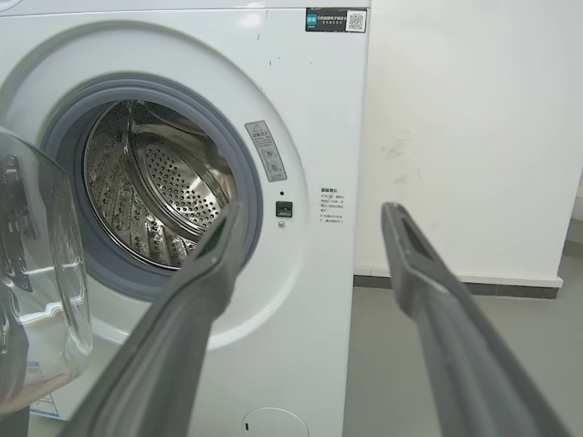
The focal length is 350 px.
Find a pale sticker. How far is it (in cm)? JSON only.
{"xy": [264, 142], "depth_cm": 44.8}
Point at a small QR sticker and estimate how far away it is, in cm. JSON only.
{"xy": [354, 15], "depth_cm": 38.6}
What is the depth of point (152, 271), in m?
0.580
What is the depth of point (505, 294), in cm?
109.2
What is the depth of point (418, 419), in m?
0.699
